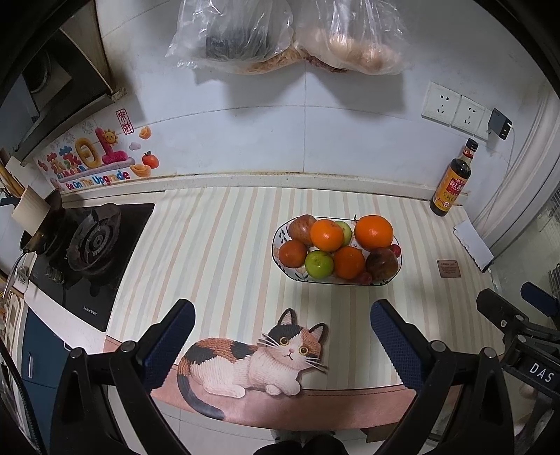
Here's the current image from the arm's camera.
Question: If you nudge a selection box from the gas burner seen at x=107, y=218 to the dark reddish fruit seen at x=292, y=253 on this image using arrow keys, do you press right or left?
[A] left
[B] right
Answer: B

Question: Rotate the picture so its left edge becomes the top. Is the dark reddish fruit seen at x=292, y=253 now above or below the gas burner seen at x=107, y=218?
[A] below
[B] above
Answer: A

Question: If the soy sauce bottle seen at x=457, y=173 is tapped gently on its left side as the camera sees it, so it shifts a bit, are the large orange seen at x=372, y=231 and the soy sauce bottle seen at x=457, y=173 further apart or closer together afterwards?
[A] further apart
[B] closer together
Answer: A

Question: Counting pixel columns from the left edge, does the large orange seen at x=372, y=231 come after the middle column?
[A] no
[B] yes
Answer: B

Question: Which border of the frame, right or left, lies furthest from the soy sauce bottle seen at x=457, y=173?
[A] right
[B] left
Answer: B

